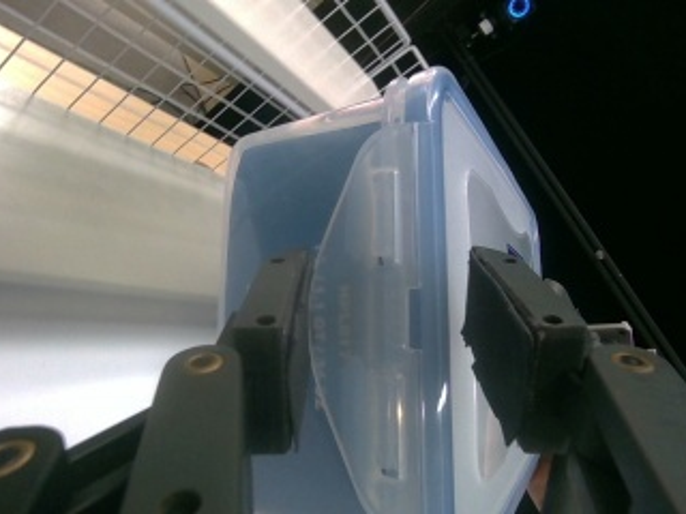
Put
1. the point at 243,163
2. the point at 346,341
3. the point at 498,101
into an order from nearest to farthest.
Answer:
1. the point at 346,341
2. the point at 243,163
3. the point at 498,101

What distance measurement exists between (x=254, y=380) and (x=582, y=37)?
1.435 meters

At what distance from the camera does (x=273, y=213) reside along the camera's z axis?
0.476 ft

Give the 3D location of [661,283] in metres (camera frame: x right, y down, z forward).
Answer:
(0.755, 0.064, 1.091)

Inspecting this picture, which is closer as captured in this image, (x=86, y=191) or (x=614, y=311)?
(x=86, y=191)

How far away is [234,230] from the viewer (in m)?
0.156

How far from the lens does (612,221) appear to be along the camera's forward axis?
45.08 inches

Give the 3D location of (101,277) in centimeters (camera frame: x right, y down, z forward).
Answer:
(-15.5, 1.3, 29.9)

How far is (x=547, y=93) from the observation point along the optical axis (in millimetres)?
1240

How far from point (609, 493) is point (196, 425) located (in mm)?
58

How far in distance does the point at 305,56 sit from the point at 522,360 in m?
0.193

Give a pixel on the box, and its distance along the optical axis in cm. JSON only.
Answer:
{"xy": [395, 322], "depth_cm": 9.6}

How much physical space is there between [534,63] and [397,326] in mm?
1385

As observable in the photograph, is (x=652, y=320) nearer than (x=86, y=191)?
No

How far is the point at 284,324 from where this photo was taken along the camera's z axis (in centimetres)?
7.6

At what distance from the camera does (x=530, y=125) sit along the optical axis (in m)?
1.254

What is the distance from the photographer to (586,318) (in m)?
1.147

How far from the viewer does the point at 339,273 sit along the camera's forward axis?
108 millimetres
